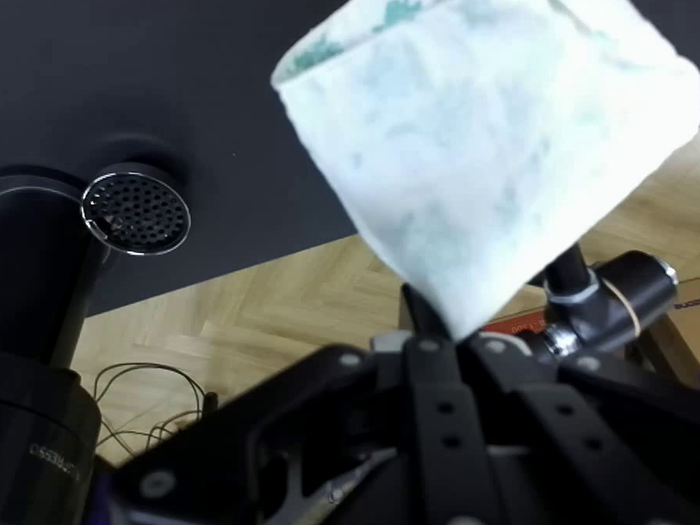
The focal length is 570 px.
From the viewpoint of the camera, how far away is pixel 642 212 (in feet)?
5.263

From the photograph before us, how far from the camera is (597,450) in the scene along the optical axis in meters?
0.089

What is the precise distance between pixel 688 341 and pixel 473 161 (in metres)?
1.786

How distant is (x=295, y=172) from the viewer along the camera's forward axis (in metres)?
0.512

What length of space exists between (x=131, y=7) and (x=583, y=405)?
0.408m

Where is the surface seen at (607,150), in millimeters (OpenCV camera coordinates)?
(65, -28, 146)

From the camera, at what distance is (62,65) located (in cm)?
41.8

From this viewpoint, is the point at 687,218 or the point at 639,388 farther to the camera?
the point at 687,218

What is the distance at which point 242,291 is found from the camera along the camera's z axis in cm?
171.0

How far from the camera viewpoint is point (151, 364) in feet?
6.259

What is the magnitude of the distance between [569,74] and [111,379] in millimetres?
2049

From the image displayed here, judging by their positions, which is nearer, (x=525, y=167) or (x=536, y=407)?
(x=536, y=407)

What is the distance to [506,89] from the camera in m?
0.148

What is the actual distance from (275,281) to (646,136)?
62.10 inches

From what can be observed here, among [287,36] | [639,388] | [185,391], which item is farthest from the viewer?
[185,391]

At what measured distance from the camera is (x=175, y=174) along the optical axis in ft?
1.631

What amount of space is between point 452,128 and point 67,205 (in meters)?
0.432

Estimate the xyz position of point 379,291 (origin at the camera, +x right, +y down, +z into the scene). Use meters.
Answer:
(0.091, 0.091, 1.780)

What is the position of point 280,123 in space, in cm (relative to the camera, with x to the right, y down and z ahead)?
(-5.8, -11.7, 47.6)

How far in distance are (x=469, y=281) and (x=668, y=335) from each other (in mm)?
1840

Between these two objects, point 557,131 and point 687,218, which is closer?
point 557,131

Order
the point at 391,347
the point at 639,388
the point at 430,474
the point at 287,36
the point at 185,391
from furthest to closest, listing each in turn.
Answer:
the point at 185,391
the point at 287,36
the point at 391,347
the point at 639,388
the point at 430,474

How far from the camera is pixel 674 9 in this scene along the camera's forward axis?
448 mm
